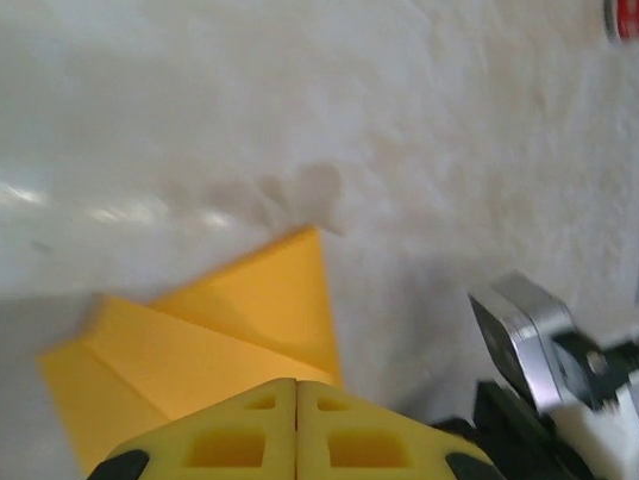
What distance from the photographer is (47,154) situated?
4.13 inches

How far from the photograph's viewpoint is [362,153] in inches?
7.34

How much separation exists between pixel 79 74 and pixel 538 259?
319mm

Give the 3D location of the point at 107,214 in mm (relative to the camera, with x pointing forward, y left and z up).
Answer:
(117, 54, 6)

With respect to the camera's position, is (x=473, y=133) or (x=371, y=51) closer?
(x=371, y=51)

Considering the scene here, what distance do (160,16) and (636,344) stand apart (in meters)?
0.18

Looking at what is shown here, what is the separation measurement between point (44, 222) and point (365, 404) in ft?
0.27

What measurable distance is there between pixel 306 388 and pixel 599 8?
0.41 m

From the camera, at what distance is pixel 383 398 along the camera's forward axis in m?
0.22

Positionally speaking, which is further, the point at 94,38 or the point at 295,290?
the point at 295,290

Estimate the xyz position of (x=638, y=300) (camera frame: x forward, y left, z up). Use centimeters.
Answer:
(61.9, -40.8, -7.8)

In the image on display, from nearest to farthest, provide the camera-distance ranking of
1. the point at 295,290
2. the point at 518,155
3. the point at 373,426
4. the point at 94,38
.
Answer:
the point at 373,426, the point at 94,38, the point at 295,290, the point at 518,155

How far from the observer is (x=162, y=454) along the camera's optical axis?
6.3 cm

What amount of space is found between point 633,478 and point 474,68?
0.19m

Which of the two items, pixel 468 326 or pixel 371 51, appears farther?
pixel 468 326

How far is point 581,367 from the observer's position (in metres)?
0.16

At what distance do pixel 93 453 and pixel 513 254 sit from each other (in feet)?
0.87

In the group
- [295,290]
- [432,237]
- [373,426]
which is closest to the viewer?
[373,426]

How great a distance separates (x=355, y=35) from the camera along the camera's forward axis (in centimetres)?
17.5

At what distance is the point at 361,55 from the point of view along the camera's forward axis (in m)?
0.18

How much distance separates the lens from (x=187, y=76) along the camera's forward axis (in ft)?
0.42

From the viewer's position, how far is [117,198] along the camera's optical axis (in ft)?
0.39

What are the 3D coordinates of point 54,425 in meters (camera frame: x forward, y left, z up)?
(0.114, 0.067, -0.047)
